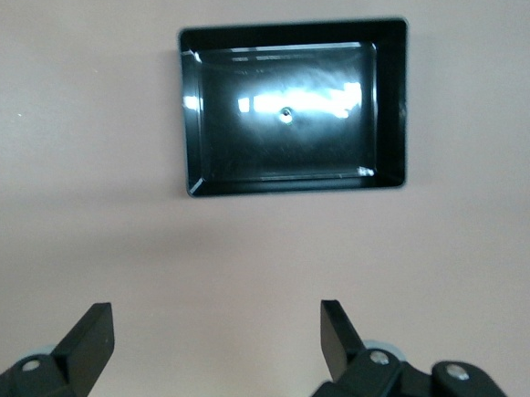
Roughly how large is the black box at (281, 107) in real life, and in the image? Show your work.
True span ≈ 34.4 cm
Edges: (183, 113), (406, 101)
Apparent span = sqrt((406 - 183)^2 + (113 - 101)^2) = 223 px
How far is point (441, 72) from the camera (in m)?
0.58
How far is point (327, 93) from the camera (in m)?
0.59
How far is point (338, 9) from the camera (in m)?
0.58
